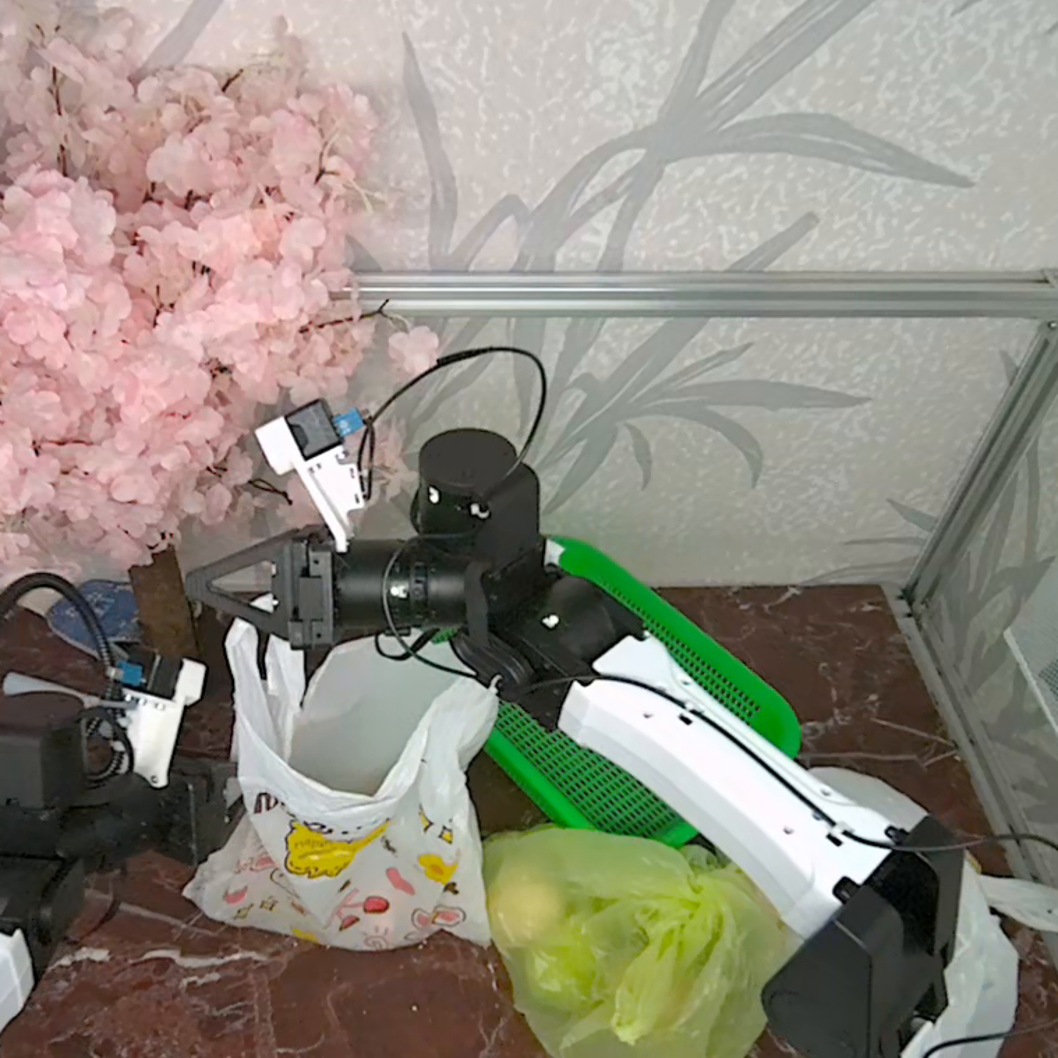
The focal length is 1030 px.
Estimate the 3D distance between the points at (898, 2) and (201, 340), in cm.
60.9
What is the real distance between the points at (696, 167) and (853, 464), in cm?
40.6
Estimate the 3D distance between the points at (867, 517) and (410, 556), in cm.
79.8
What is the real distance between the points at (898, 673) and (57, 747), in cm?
94.6
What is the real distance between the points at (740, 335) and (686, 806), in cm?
65.3
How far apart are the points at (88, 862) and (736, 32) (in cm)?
80.7
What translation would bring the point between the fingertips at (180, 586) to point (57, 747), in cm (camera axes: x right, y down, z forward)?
-6.9, 10.2, -3.2
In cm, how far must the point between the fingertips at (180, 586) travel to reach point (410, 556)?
15.1
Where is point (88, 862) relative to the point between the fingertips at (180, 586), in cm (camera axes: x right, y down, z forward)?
-6.1, 17.9, 0.6
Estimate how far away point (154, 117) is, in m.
0.80
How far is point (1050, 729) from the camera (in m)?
0.85
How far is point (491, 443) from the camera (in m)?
0.60
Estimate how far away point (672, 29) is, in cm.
81.9
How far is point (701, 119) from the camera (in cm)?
87.0
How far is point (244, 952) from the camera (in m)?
0.94
